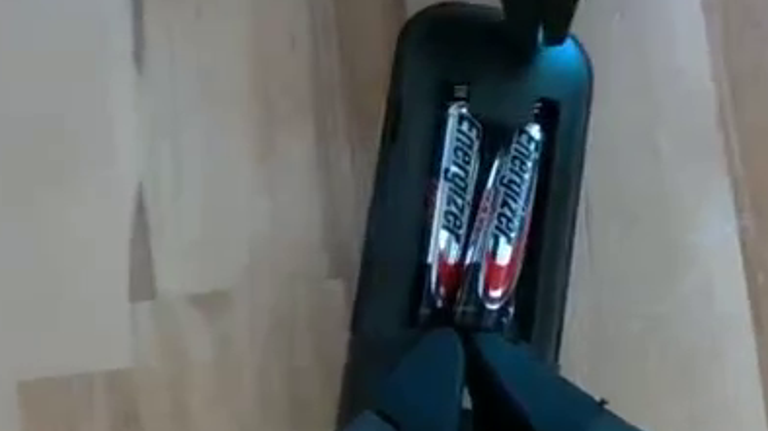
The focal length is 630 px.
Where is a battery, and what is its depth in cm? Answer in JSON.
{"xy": [505, 207], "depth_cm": 11.6}
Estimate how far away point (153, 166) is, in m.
0.128
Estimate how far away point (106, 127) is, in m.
0.128
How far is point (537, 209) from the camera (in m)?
0.119
